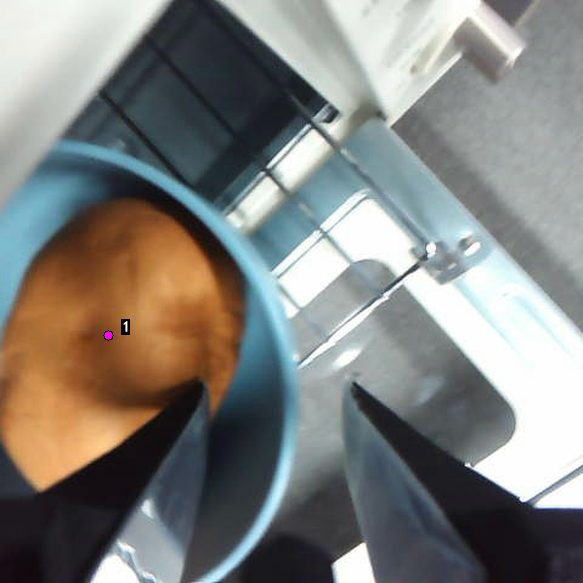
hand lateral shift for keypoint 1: Left by 3.9 cm
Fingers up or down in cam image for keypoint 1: Up
